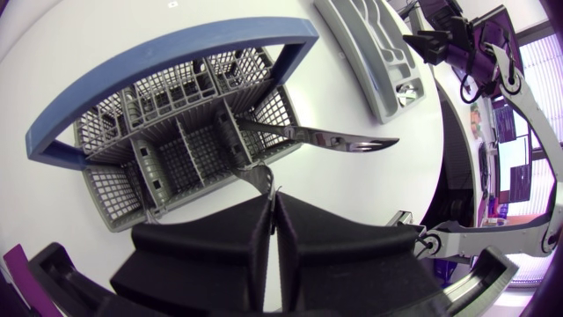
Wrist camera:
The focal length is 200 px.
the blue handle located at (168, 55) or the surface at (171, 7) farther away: the surface at (171, 7)
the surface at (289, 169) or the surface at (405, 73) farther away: the surface at (405, 73)
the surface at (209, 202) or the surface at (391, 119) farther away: the surface at (391, 119)
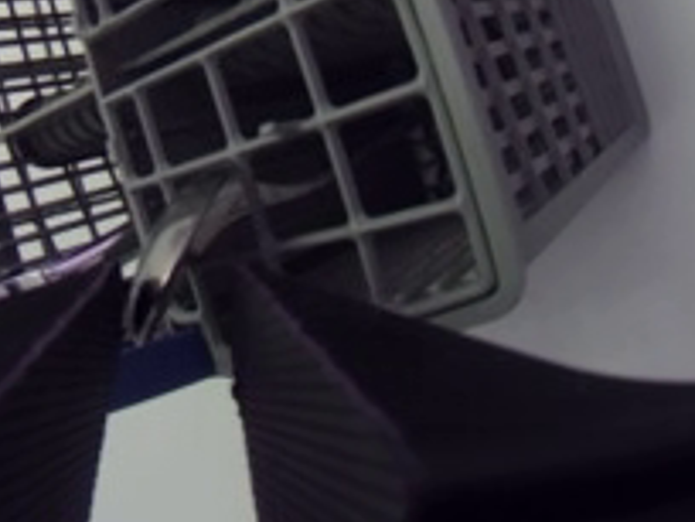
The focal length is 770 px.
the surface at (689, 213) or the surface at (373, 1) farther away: the surface at (689, 213)
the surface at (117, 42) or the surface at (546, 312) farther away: the surface at (546, 312)
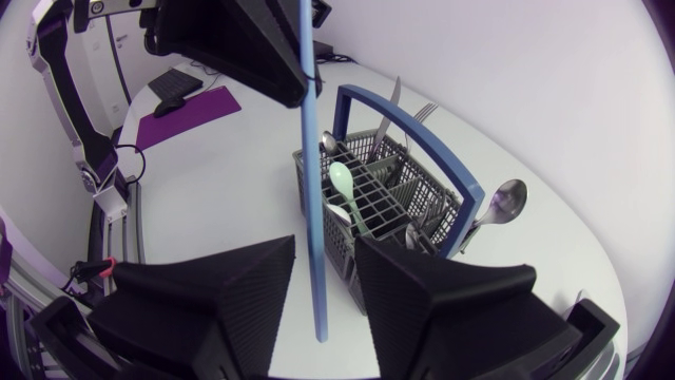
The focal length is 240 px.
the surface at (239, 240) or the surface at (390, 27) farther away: the surface at (390, 27)
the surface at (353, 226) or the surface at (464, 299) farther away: the surface at (353, 226)
